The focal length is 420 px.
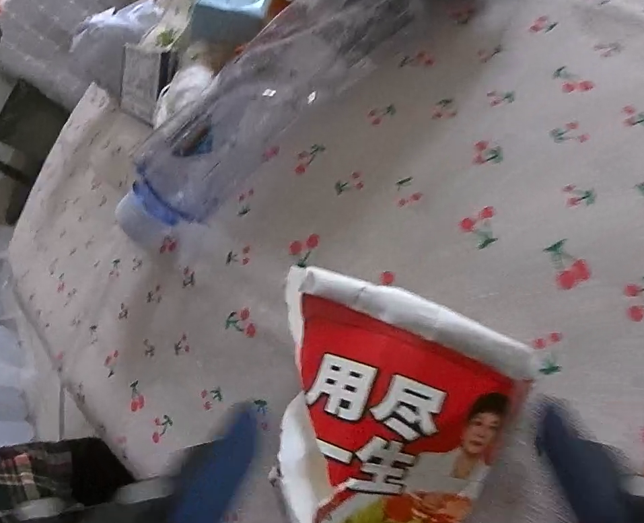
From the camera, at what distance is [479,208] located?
147 mm

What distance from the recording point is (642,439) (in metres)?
0.090

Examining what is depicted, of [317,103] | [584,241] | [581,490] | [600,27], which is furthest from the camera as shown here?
[317,103]

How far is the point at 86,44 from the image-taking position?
0.301m

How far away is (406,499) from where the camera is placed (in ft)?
0.292

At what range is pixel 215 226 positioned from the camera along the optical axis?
0.215 meters

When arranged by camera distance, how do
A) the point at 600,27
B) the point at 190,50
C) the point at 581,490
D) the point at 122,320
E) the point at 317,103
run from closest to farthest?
the point at 581,490 < the point at 600,27 < the point at 317,103 < the point at 122,320 < the point at 190,50

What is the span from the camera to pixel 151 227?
19.9 centimetres

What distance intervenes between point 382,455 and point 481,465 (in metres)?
0.033

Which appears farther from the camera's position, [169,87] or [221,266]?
[169,87]

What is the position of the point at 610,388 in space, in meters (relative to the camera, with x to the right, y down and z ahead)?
(0.089, 0.039, 0.102)

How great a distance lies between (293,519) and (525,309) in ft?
0.321

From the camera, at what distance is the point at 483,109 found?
6.35 inches

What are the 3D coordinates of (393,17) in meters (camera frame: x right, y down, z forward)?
(0.027, -0.113, 0.165)

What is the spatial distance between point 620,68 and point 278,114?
0.523ft

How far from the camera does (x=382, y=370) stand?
0.092 m

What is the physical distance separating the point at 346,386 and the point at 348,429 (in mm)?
10

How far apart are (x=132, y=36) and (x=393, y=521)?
1.327ft

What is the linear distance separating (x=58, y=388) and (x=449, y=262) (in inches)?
11.29

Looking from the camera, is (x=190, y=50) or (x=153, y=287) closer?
(x=153, y=287)

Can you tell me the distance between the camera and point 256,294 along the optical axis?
0.185 metres

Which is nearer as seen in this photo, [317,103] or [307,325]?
[307,325]

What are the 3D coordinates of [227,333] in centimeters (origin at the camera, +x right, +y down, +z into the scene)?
(-4.4, 3.2, 18.6)
